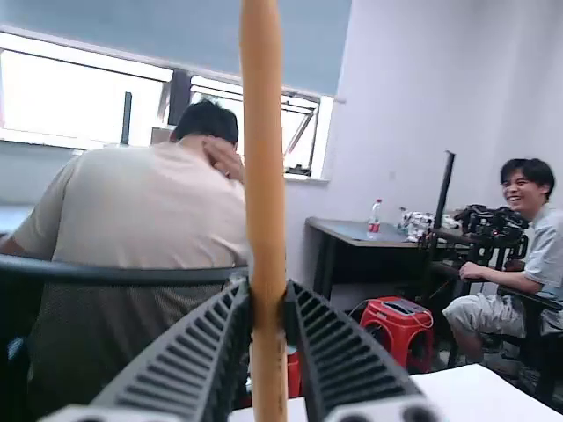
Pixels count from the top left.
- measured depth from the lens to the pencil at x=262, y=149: 11.0 centimeters
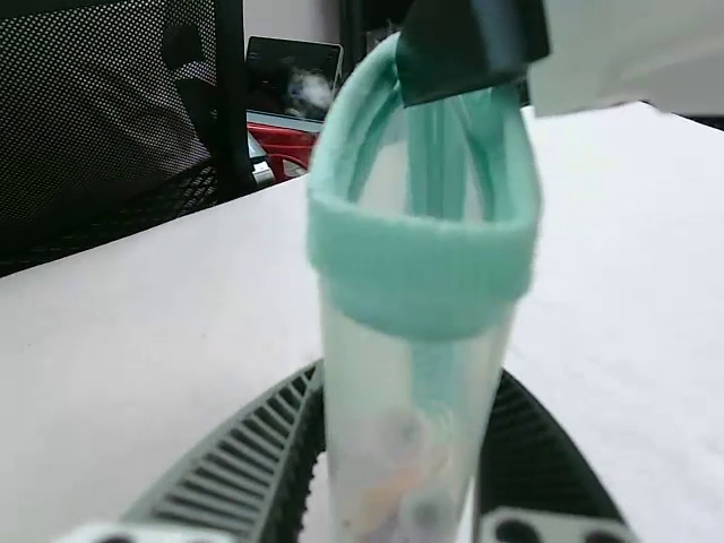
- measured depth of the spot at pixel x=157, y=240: 44.1 centimeters
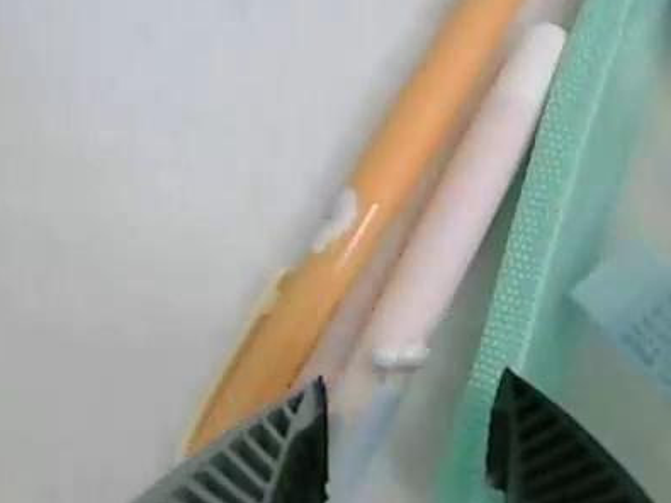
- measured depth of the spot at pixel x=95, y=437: 15.8 centimeters
